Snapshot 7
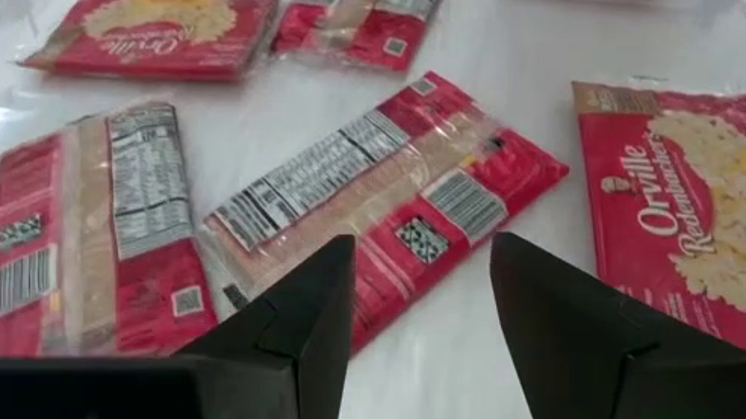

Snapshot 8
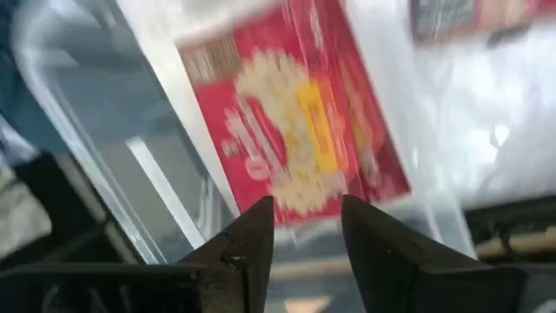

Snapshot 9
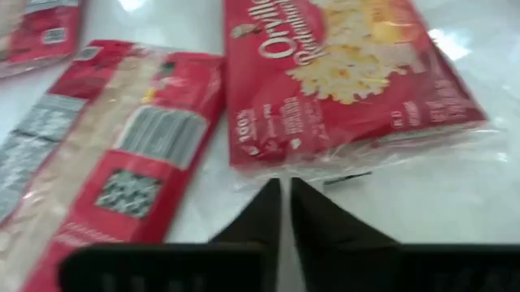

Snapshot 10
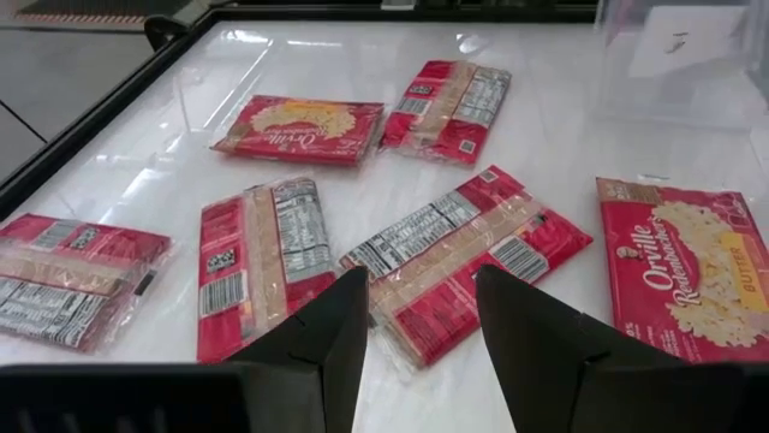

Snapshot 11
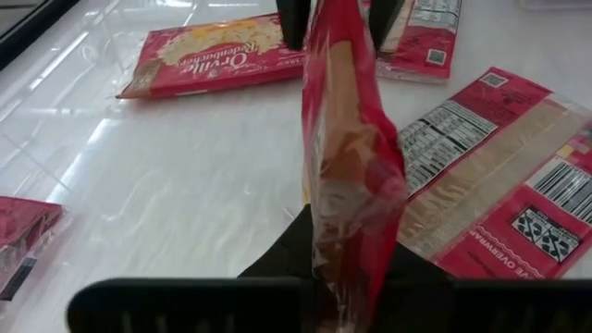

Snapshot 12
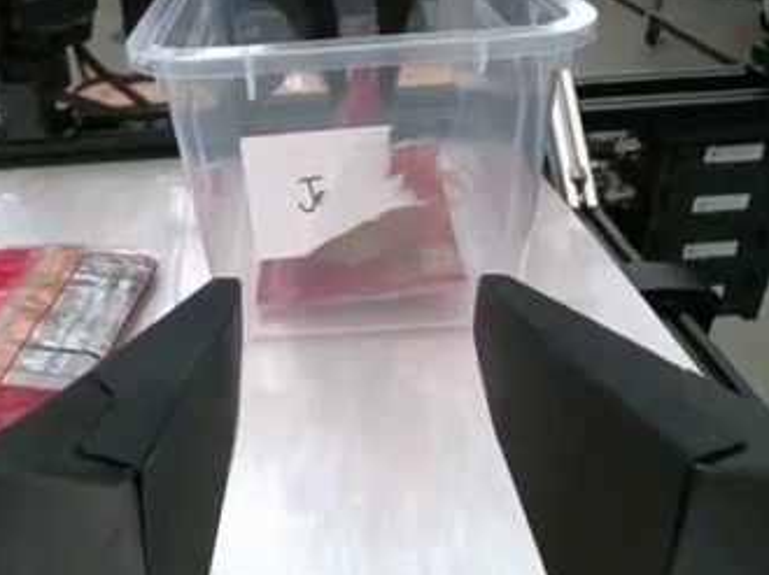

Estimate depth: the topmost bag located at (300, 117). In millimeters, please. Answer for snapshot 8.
181 millimeters
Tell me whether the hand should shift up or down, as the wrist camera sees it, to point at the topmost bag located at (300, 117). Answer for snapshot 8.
up
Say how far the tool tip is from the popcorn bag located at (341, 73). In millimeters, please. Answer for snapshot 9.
60 millimeters
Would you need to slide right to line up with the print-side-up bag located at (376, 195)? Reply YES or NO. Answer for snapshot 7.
NO
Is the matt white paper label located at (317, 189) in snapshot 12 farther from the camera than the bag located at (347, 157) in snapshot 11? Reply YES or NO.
YES
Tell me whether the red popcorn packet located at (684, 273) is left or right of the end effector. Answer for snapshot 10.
right
